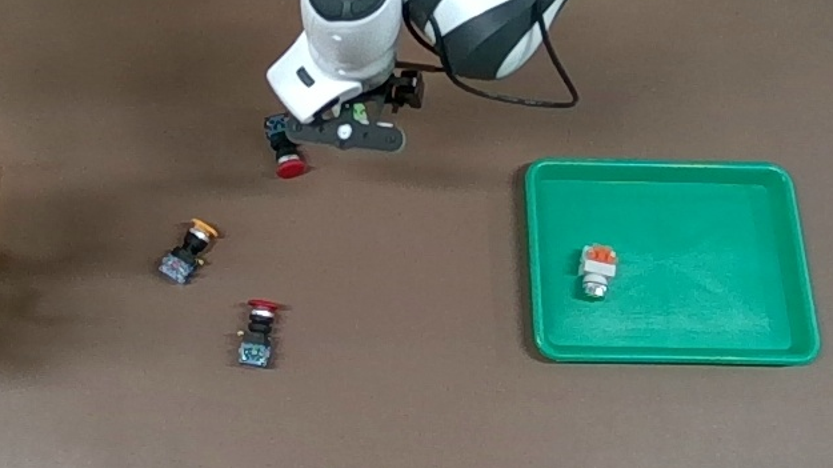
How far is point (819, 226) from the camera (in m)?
1.093
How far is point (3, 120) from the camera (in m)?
1.163
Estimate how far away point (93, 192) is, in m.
1.128
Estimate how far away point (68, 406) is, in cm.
103.9
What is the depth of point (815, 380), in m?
1.030
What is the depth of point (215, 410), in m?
1.032
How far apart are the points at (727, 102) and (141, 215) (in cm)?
78.7
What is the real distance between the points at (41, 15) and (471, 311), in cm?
71.0
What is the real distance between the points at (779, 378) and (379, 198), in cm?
51.9
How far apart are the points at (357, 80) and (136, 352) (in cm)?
45.8
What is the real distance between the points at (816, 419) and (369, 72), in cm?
69.0
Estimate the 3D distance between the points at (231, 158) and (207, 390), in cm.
29.8
